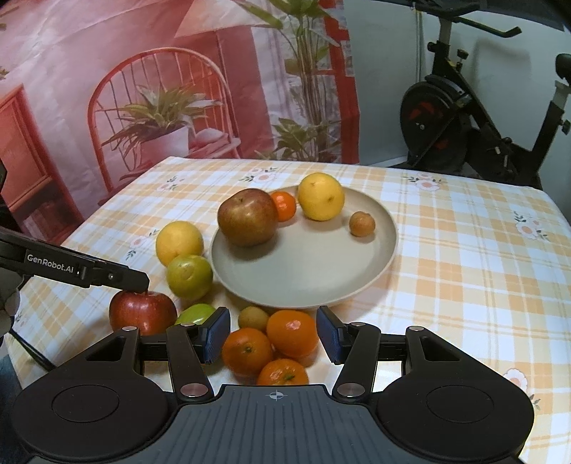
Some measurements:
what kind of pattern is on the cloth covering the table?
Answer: pale checks with small flowers
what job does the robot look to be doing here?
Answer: it seems to be sorting fruit or putting it into a shallow bowl.
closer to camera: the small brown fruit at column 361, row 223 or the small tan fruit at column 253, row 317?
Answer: Looking at the small brown fruit at column 361, row 223 and the small tan fruit at column 253, row 317, what sits nearer the lens is the small tan fruit.
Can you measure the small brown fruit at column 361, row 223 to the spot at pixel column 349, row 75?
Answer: A straight line from the small brown fruit at column 361, row 223 to the spot at pixel column 349, row 75 would be 83.7 cm long.
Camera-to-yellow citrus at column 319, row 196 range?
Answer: The distance between the camera and the yellow citrus at column 319, row 196 comes out to 28.1 cm.
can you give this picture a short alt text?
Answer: gripper over a table of colourful fruit
